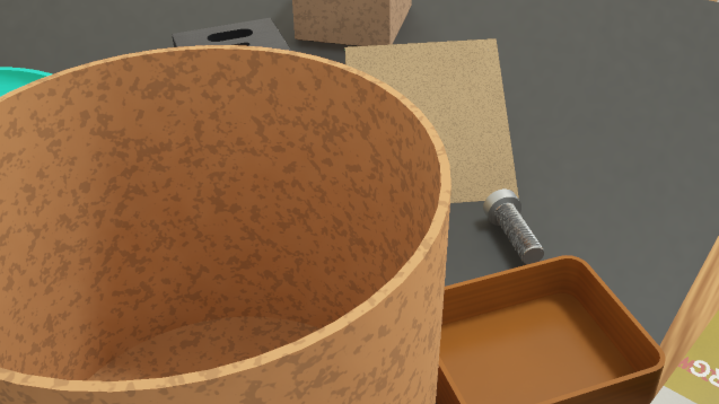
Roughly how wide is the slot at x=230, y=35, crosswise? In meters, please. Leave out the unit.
0.014
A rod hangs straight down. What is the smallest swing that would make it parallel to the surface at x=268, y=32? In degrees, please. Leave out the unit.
90
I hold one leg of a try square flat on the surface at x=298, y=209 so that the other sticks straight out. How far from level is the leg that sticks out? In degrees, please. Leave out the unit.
1
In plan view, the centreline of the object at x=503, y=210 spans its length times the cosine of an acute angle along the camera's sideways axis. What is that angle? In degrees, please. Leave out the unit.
76
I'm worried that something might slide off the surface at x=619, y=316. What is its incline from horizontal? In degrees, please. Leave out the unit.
89
